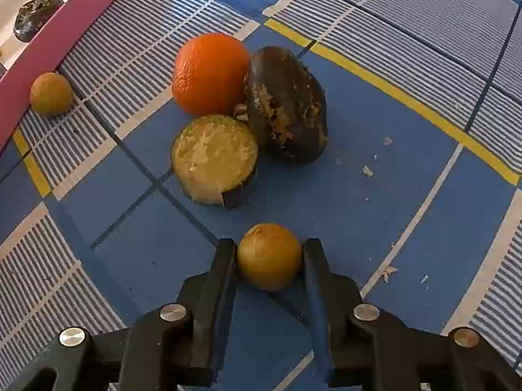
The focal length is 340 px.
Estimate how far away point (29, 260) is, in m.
0.126
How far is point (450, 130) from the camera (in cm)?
14.4
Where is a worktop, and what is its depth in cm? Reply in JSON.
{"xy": [439, 51], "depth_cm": 16.8}
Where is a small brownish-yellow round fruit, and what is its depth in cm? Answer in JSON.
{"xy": [269, 255], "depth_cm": 10.7}
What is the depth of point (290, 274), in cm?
10.9
